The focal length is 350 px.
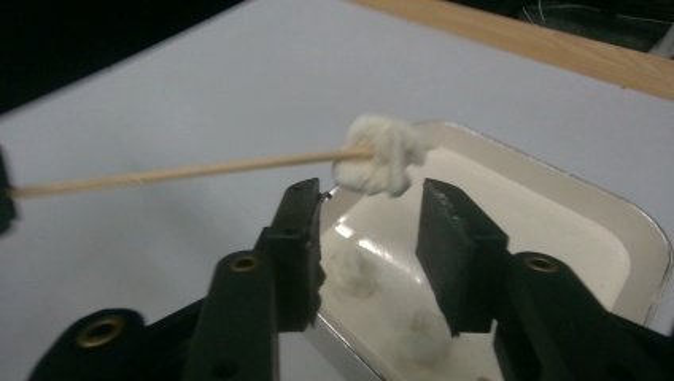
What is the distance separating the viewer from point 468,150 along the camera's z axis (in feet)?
0.743

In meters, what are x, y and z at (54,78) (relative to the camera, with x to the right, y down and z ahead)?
(-0.339, -0.135, 0.413)

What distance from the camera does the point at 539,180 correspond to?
20.3 centimetres

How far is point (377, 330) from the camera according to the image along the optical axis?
168 mm

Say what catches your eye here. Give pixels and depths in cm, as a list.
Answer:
- tray [557,230]: 19.0 cm
- soft lumps [355,275]: 18.7 cm
- skewer [183,170]: 23.0 cm

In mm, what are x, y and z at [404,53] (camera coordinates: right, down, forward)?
(64, -128, 322)

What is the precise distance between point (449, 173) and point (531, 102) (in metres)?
0.102

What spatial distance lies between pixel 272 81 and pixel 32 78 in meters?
0.319

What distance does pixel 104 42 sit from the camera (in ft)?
1.411

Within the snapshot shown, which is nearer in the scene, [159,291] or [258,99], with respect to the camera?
[159,291]

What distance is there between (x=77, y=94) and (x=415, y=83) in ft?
1.067

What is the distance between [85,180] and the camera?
259 millimetres

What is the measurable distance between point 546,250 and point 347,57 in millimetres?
236

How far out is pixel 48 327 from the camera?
0.617 ft

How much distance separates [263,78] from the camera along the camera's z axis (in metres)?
0.320

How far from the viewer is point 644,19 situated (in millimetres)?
1361

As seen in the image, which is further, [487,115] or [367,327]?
[487,115]

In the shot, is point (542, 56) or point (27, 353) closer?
point (27, 353)
